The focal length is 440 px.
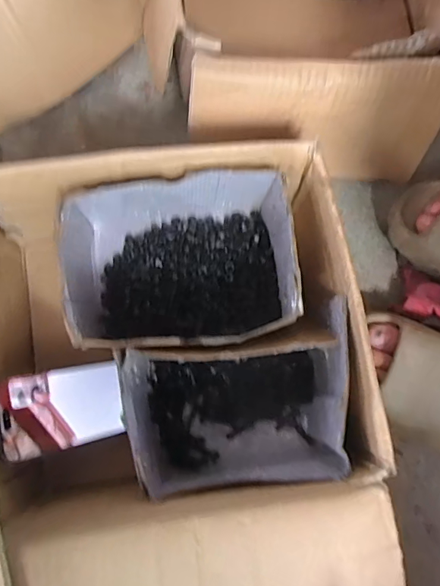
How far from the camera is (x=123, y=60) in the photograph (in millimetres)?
544

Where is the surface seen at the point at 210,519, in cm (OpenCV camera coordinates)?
(-0.8, 16.7, 32.5)

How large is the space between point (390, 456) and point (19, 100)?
524 mm

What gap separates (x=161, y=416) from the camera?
0.467 metres

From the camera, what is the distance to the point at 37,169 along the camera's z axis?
1.233 feet

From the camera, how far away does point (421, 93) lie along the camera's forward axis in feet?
1.420

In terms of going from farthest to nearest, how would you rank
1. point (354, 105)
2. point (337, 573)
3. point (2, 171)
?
point (354, 105) → point (2, 171) → point (337, 573)

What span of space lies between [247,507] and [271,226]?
275mm

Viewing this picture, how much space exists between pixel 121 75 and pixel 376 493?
0.529 m

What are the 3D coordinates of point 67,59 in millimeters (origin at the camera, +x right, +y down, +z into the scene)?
(-177, -271, 500)

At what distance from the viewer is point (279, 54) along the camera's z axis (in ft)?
1.668

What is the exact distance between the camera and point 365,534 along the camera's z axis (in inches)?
12.93

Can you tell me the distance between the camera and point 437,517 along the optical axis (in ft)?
1.551

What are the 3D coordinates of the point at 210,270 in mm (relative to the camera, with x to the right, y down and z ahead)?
(-10, -25, 475)

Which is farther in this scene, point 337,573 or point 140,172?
point 140,172

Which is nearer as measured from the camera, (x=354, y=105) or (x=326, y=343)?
(x=326, y=343)

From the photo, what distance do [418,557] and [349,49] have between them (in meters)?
0.555

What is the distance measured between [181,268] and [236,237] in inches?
2.77

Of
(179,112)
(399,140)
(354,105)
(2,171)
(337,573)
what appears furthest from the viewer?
(179,112)

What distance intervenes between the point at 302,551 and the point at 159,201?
1.172 feet

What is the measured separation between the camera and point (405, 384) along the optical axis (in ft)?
1.408

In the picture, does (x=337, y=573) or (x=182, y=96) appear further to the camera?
(x=182, y=96)

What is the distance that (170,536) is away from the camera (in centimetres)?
32.6
